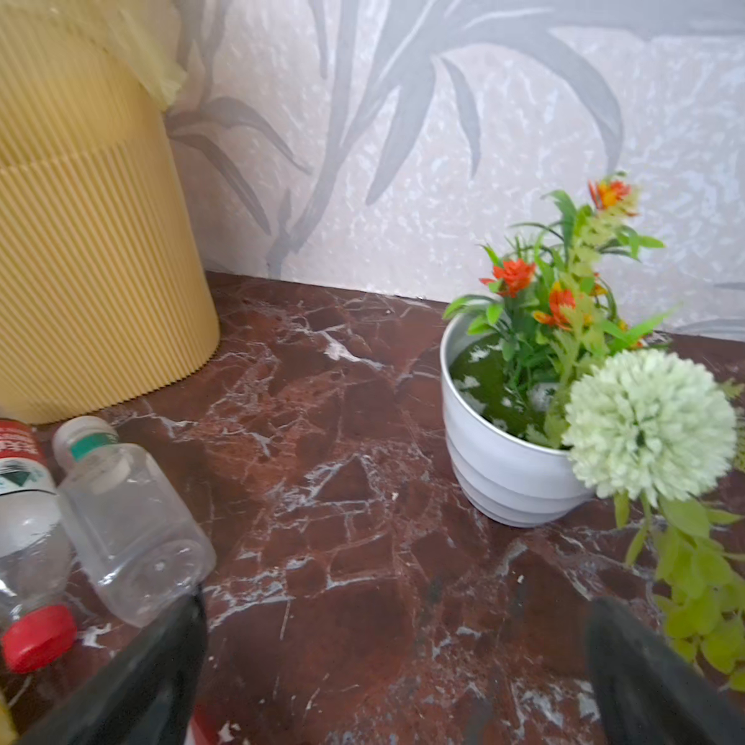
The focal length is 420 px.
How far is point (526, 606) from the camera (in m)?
0.270
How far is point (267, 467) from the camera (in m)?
0.341
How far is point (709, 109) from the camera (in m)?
0.338
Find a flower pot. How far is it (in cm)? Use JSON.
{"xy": [518, 482], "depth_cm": 24.0}
